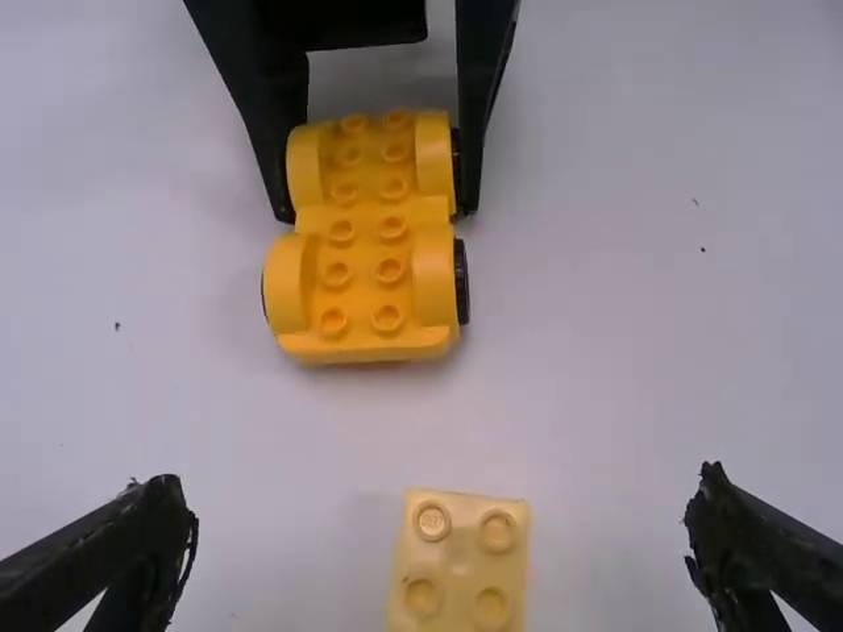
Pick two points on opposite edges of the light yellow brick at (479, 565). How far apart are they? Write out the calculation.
Actual span ≈ 3.3 cm
Endpoints: (393, 558), (527, 569)
Span in pixels = √((527 - 393)² + (569 - 558)²) = 134 px
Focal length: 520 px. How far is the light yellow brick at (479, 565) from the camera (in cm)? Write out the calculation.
Distance from the camera = focal length × actual span / span in pixels = 520 × 3.3 / 134 = 12.8 cm
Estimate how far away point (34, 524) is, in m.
0.152
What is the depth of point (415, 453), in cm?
15.5
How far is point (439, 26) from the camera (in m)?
0.238
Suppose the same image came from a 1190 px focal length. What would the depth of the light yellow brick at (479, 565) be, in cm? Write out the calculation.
Distance from the camera = focal length × actual span / span in pixels = 1190 × 3.3 / 134 = 29.3 cm
